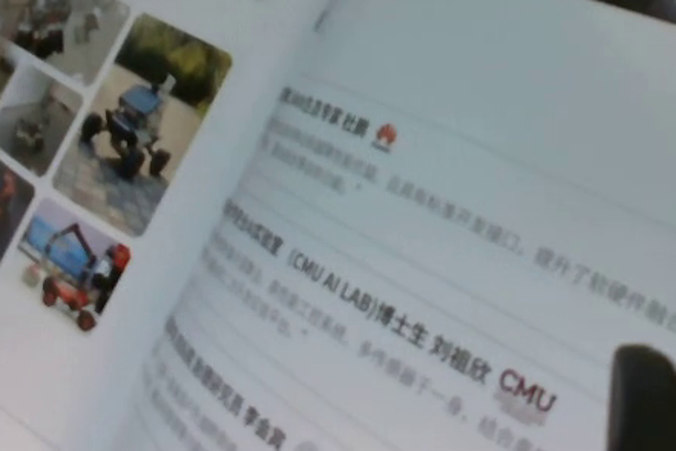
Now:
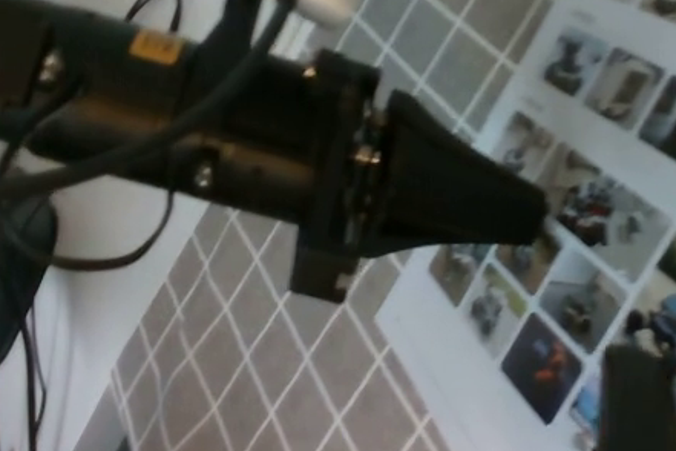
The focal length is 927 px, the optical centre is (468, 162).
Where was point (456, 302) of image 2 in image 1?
out of view
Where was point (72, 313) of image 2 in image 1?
out of view
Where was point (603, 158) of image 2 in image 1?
out of view
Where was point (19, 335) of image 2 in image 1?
out of view
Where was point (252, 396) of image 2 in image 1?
out of view
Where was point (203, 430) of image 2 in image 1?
out of view
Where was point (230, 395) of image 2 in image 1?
out of view
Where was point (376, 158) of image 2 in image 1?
out of view
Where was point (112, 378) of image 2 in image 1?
out of view
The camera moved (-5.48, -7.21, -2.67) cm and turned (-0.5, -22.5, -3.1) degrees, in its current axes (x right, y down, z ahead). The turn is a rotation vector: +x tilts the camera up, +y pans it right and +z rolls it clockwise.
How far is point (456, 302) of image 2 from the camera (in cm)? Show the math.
In image 1: out of view, so can't triangulate
Depth ≈ 41.4 cm
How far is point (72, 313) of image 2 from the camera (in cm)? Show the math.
In image 1: out of view, so can't triangulate
Depth ≈ 81.3 cm
